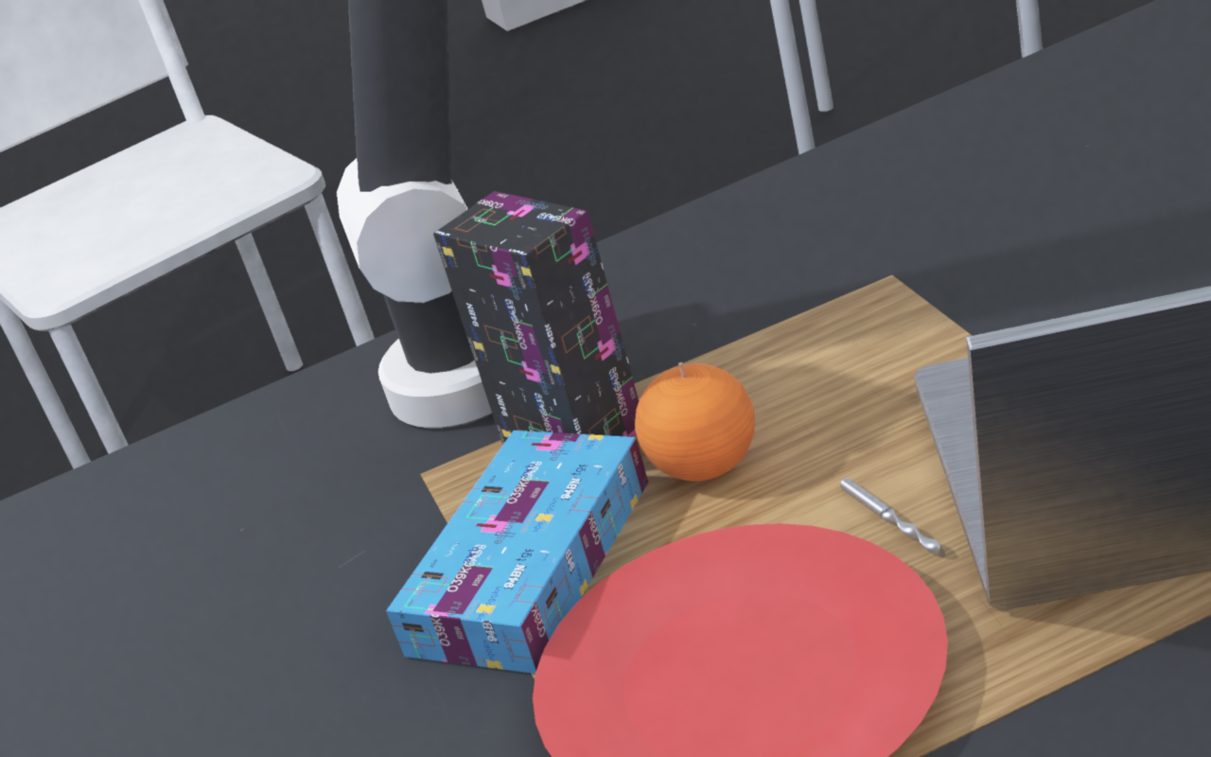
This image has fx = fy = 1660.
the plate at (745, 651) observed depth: 912 millimetres
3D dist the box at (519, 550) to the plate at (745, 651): 152 millimetres
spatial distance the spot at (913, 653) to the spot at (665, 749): 139 millimetres
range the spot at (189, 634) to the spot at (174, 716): 75 millimetres
